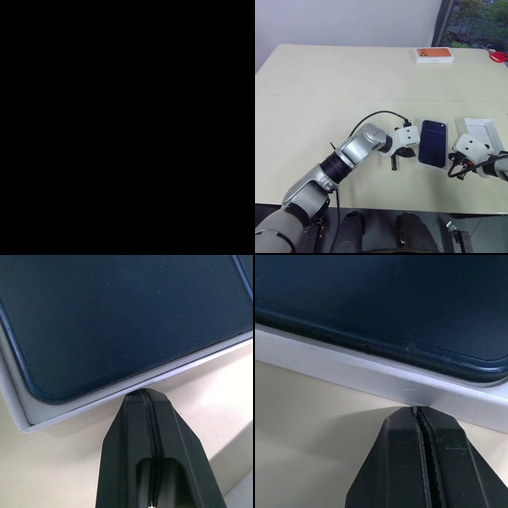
> What distance separates the white box at (366, 372) from the camera?
About 9.2 cm.
> Which sits in front relative to the camera, pixel (360, 498) or pixel (500, 384)?
Pixel (360, 498).
> Along the viewing direction, how far away is pixel (353, 376)?
About 9.6 cm.
